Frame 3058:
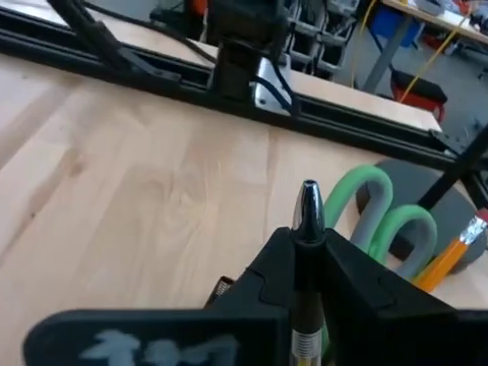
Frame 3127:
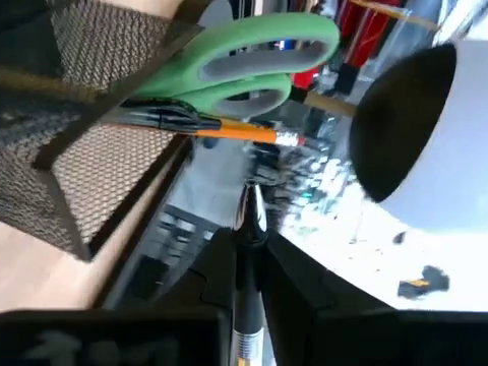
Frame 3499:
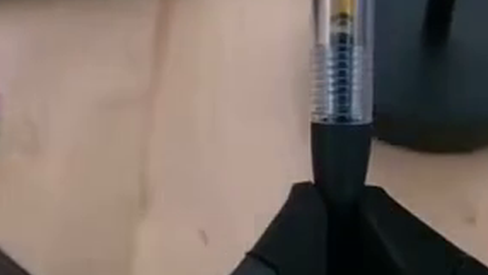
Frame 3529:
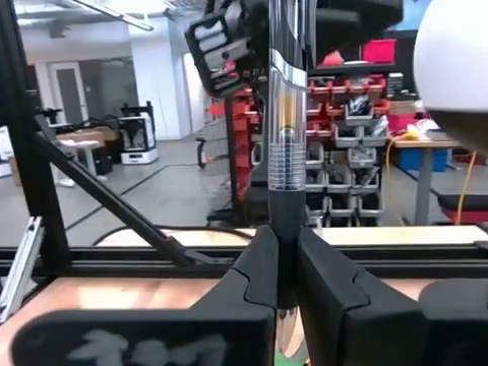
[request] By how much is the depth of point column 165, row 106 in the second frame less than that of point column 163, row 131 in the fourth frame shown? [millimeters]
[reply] 5229
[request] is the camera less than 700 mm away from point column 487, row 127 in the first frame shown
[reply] yep
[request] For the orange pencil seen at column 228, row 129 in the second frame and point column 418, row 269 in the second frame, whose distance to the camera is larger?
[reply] point column 418, row 269 in the second frame
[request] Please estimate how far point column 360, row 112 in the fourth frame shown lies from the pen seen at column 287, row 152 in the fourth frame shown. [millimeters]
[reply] 1934
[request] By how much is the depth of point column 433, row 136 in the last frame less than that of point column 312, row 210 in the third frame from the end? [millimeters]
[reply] 2558
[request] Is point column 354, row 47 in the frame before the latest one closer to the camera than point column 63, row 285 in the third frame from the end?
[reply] yep
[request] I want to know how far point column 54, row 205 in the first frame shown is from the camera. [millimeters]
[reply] 284
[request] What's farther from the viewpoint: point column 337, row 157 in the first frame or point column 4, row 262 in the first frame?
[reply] point column 337, row 157 in the first frame
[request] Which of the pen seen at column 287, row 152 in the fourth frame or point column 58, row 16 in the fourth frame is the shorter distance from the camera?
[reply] pen seen at column 287, row 152 in the fourth frame
